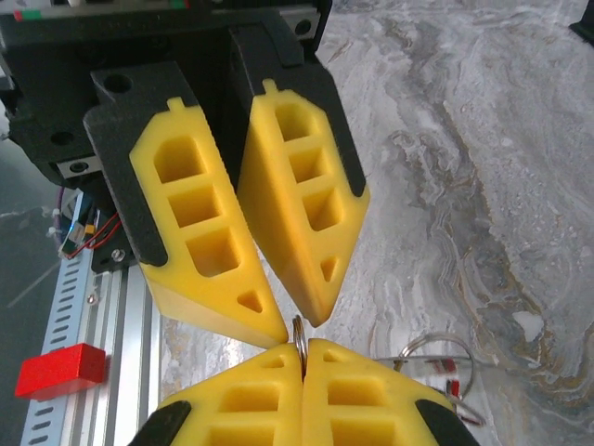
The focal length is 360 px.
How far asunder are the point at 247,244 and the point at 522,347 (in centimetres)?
24.9

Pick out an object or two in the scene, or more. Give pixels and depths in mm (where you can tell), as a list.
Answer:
- red block (59, 370): 298 mm
- keyring (299, 331)

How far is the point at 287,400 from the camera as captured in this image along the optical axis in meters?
0.064

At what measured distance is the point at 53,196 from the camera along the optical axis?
1.587 feet

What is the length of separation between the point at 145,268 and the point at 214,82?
6.2cm

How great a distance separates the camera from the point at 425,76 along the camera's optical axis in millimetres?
429

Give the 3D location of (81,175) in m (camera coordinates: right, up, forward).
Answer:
(-0.078, 0.017, 0.129)

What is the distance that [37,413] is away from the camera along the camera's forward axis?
1.045 feet

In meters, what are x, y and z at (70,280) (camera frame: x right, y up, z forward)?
(-0.251, -0.062, 0.395)

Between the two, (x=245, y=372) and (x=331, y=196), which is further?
(x=331, y=196)

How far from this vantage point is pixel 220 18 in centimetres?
9.7

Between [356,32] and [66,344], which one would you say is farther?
[356,32]

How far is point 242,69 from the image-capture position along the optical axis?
0.096 metres

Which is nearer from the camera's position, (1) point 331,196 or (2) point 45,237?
(1) point 331,196

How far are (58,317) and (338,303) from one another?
290mm

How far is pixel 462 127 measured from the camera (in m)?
0.372

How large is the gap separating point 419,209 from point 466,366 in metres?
0.138

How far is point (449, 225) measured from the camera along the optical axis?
31.6cm
